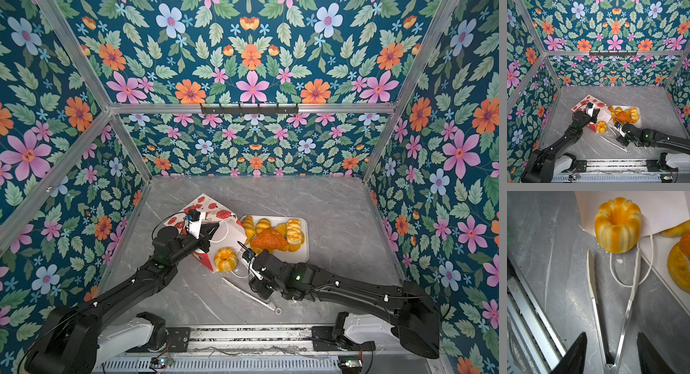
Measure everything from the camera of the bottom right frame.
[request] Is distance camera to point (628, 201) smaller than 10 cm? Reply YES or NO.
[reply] NO
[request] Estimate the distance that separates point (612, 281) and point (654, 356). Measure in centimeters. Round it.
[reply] around 16 cm
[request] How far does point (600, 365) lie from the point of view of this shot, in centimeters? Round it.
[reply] around 20 cm
